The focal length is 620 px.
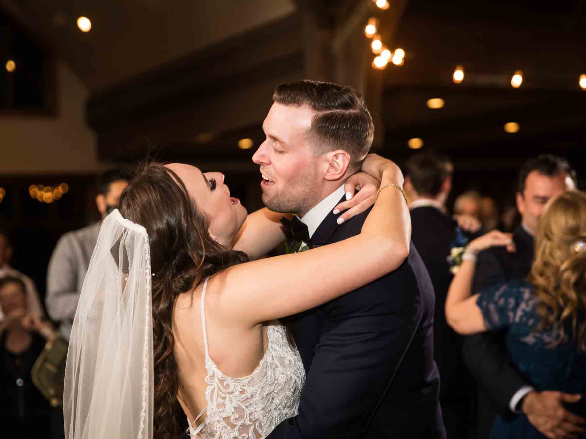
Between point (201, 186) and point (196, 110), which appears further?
point (196, 110)

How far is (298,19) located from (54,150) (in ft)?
20.1

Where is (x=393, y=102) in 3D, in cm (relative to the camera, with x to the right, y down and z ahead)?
(114, -133, 709)

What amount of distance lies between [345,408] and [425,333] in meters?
0.38

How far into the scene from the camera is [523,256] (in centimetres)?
298

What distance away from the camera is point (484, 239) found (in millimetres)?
2835

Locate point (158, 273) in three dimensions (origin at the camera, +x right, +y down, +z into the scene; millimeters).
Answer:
(-380, 152, 1761)

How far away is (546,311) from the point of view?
223 centimetres

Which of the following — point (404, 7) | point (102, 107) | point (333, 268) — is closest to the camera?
point (333, 268)

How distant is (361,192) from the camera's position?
70.7 inches

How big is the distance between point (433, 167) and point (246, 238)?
1666 millimetres

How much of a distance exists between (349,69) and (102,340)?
2.47m

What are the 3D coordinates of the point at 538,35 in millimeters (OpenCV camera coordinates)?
(1905, -1429, 4856)

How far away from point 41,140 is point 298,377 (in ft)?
28.3

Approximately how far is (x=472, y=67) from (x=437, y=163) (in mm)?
1478

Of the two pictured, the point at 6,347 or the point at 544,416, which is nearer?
the point at 544,416

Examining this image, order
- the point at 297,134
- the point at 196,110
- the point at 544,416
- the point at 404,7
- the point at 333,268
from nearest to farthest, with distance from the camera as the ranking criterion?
the point at 333,268 → the point at 297,134 → the point at 544,416 → the point at 404,7 → the point at 196,110

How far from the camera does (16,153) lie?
9.26m

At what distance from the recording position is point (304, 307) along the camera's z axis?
1.50 meters

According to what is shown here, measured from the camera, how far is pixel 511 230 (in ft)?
21.9

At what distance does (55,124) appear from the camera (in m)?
9.42

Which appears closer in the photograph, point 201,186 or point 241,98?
point 201,186

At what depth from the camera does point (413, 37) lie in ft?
15.2
